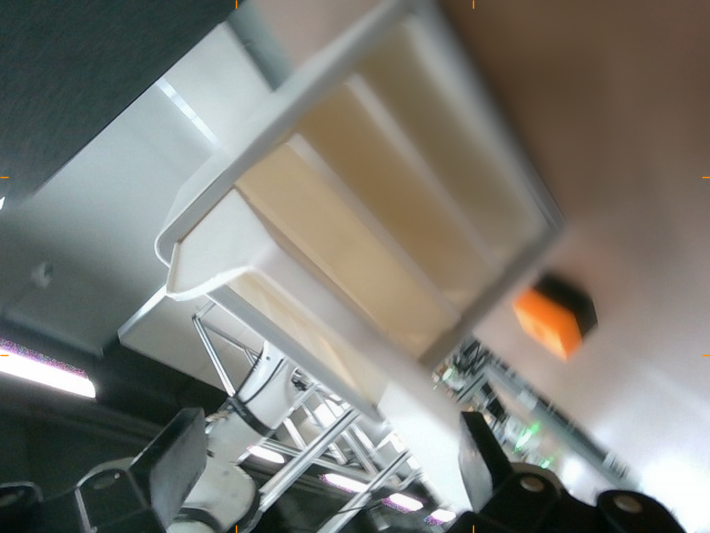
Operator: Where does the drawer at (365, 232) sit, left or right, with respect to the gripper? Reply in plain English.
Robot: Right!
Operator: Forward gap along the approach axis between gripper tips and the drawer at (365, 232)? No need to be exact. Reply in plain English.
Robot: Approximately 23 centimetres.
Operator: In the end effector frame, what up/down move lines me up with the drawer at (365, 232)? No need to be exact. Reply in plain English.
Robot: Go 8 centimetres up.
